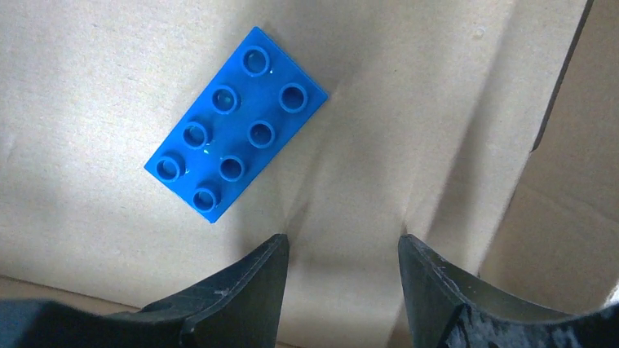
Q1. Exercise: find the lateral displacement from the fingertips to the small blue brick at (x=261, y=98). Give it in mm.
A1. left 29

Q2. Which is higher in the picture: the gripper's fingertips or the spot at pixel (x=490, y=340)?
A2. the gripper's fingertips

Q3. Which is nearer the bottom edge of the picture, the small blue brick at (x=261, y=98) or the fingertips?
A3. the fingertips

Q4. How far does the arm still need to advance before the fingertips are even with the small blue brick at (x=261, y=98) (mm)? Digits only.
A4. 26

